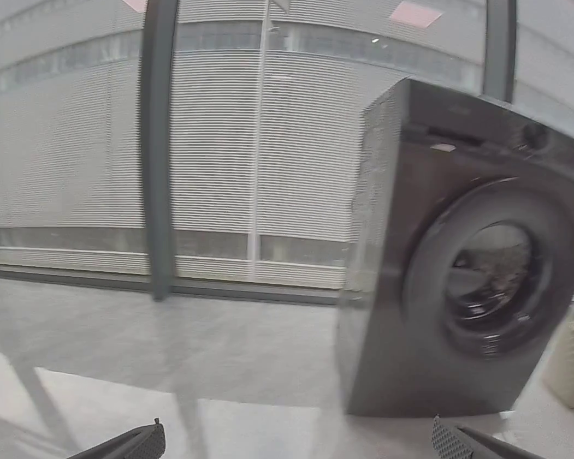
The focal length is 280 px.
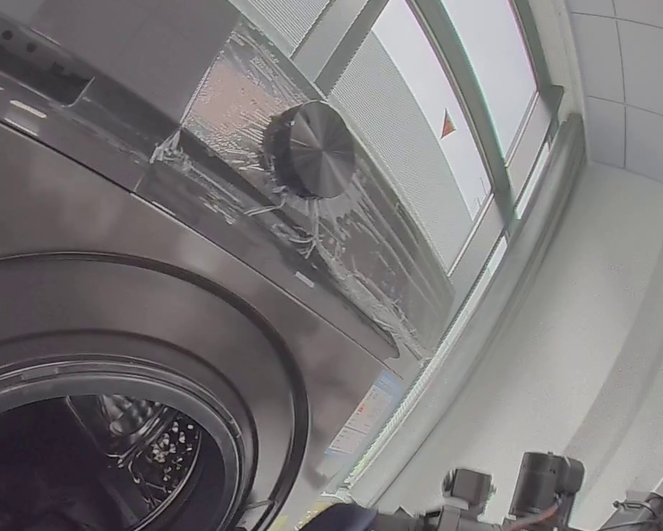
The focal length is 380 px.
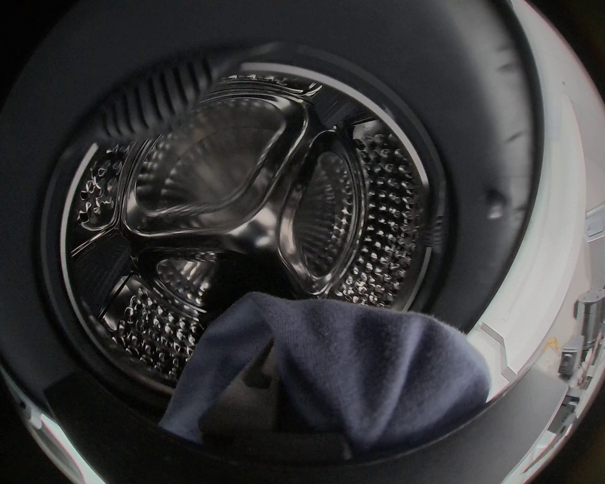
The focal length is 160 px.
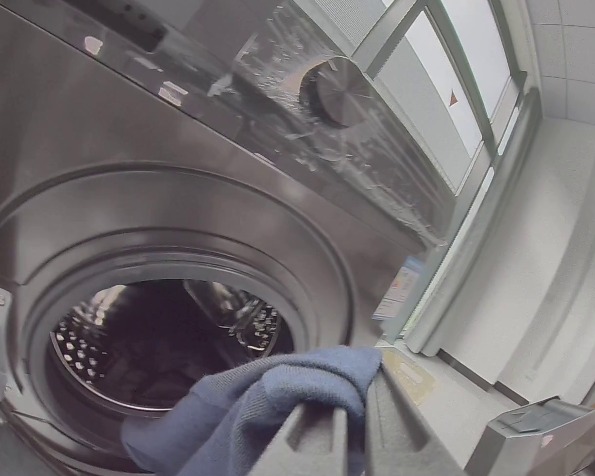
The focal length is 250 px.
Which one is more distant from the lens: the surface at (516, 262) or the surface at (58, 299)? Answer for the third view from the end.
surface at (516, 262)

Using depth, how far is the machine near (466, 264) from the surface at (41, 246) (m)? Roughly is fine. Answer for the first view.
2.0

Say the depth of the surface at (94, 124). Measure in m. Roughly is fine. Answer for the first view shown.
1.2

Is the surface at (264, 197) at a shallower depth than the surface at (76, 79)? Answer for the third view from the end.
Nope.

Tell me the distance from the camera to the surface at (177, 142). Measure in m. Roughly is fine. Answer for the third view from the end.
0.2

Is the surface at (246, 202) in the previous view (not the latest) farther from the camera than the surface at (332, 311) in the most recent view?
Nope.

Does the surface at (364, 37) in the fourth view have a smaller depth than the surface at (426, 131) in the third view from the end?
Yep.

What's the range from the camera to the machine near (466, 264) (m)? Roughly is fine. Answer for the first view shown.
0.6

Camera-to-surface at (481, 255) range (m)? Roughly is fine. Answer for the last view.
1.9

